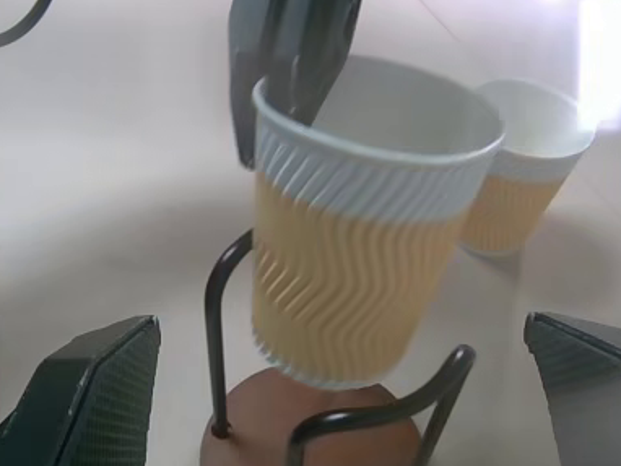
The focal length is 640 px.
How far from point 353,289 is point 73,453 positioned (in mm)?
120

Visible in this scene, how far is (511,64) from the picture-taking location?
55.7 centimetres

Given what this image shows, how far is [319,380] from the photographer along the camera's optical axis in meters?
0.200

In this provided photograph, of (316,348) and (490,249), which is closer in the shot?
(316,348)

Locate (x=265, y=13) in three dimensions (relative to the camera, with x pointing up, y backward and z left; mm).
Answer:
(59, -177, 12)

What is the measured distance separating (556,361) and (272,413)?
223 mm

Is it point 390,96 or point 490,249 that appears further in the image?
point 490,249

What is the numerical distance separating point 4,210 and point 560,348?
36.3 centimetres

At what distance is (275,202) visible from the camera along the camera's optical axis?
173 millimetres

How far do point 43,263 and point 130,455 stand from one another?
0.983ft

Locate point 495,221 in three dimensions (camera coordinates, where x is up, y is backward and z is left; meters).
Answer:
(0.006, -0.379, -0.107)

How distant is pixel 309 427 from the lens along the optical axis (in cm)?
19.7

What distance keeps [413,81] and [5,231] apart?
27.3 centimetres

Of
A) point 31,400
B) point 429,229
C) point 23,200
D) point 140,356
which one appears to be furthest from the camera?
point 23,200

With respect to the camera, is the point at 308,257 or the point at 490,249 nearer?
the point at 308,257

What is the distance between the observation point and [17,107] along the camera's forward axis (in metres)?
0.448

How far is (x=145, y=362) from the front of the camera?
0.093 m

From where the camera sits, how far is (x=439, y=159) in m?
0.155

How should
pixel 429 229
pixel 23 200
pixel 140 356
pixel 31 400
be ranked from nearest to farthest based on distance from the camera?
pixel 31 400
pixel 140 356
pixel 429 229
pixel 23 200

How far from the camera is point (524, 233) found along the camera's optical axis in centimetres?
39.0

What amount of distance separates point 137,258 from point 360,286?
8.66 inches

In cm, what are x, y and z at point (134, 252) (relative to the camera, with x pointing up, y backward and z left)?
(-1.2, -36.9, 10.2)

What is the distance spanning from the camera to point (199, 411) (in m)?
0.300
